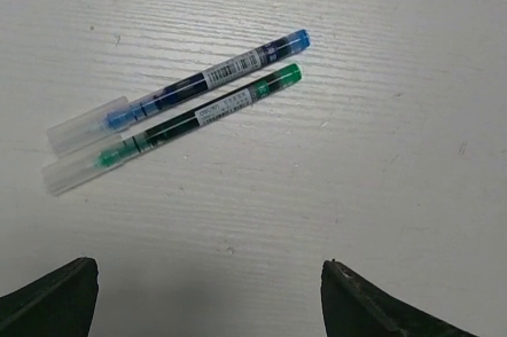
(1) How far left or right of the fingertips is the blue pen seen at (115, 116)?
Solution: 5.0 cm left.
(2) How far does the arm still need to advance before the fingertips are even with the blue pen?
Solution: 10.2 cm.
